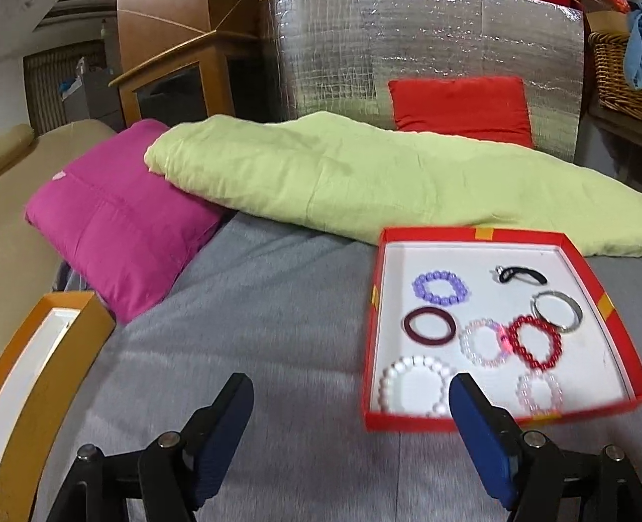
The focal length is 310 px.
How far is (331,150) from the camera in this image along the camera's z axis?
490 millimetres

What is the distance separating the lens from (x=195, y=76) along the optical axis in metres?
0.726

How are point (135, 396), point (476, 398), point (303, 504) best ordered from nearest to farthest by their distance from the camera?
point (476, 398)
point (303, 504)
point (135, 396)

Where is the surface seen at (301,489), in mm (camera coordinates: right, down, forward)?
(-17, 158, 174)

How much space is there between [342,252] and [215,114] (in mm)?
648

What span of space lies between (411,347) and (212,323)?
0.219 metres

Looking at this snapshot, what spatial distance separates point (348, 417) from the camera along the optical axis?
0.221 m

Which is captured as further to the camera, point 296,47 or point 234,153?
point 296,47

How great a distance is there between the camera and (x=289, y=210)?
0.412 m

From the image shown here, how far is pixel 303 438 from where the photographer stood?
21.0 cm

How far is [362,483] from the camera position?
0.172 meters

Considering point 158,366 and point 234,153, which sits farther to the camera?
point 234,153

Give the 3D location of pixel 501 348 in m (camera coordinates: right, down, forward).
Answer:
(0.165, 0.077, 0.240)

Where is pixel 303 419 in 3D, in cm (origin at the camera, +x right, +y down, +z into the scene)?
(-1.6, 12.6, 22.5)

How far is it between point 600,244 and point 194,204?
632 millimetres

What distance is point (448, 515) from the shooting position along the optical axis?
0.452ft

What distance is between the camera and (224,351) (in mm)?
296

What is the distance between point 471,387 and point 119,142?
2.225 feet

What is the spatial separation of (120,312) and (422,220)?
431 mm

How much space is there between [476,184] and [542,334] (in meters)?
0.240

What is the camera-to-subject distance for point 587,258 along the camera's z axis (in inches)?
13.16

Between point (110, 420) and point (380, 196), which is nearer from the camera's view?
point (110, 420)

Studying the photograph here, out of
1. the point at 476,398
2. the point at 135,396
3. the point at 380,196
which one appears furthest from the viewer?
the point at 380,196
